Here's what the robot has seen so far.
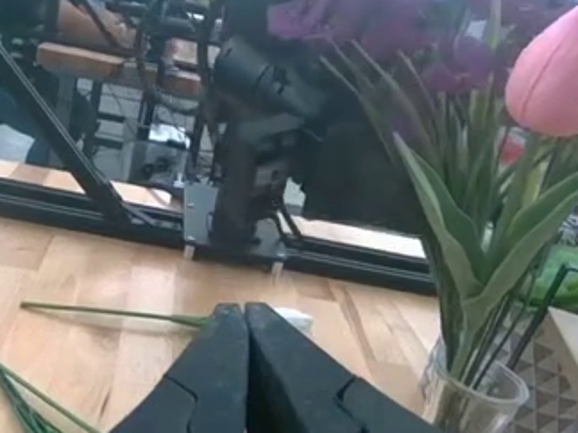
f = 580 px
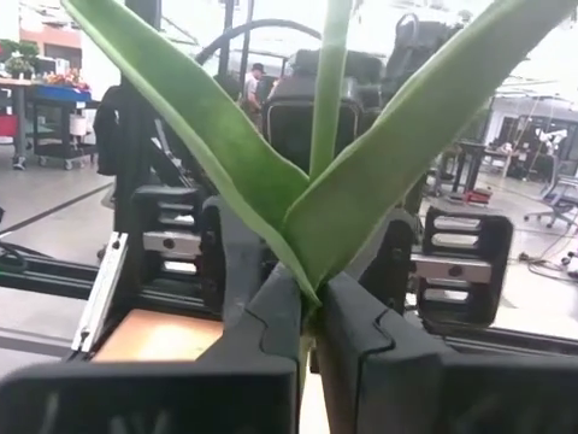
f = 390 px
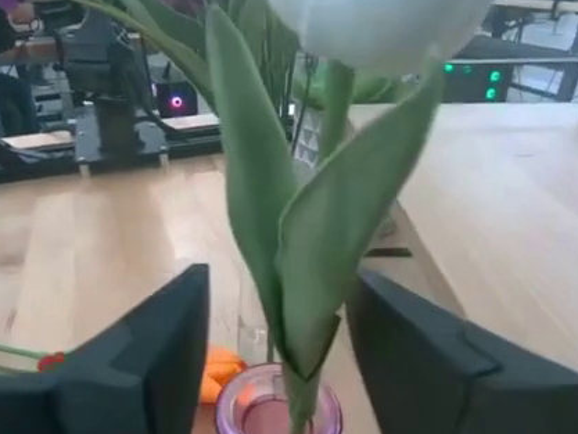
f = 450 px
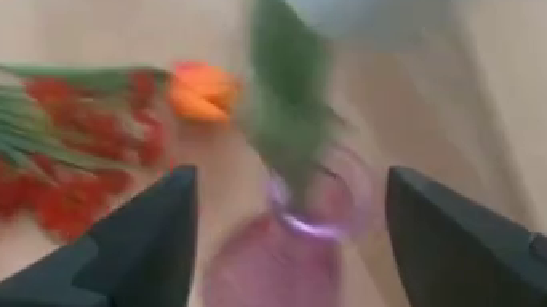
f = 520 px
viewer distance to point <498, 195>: 33.6 cm
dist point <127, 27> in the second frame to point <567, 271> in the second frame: 434.1 cm
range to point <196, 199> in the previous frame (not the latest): 52.6 cm
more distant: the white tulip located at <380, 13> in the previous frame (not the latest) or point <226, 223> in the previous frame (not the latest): Point <226, 223> in the previous frame (not the latest)
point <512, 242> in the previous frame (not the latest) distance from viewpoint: 19.8 cm
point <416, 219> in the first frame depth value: 31.4 cm
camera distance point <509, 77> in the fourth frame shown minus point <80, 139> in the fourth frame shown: 9.2 cm
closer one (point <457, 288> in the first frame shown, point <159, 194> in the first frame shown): Point <457, 288> in the first frame shown
